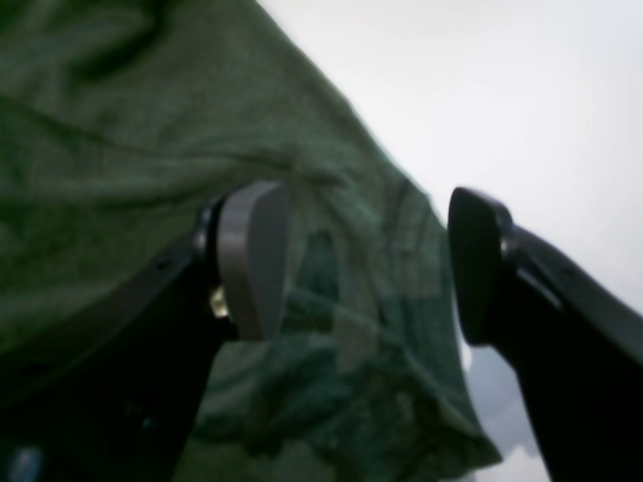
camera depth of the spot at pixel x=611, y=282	164 millimeters
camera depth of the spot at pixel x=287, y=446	162 millimeters
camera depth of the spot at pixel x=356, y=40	177 millimeters
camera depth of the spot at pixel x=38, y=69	182 millimeters
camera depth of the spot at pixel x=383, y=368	155 millimeters
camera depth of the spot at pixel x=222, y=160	171 millimeters
